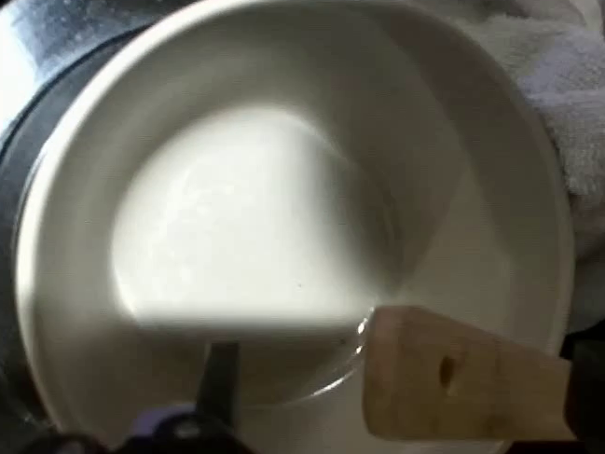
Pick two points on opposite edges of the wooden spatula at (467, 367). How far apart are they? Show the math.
Real span ≈ 2.6 cm
Edges: (467, 324), (467, 438)
Span in pixels = 438 - 324 = 114 px
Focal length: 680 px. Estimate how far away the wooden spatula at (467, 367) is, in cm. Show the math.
Depth = focal length · real span / span in pixels = 680 · 2.6 / 114 = 15.5 cm
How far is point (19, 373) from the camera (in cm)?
25.2
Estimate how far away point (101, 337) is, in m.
0.215
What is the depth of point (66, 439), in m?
0.111
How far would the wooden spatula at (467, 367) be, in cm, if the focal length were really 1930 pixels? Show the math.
Depth = focal length · real span / span in pixels = 1930 · 2.6 / 114 = 44.0 cm
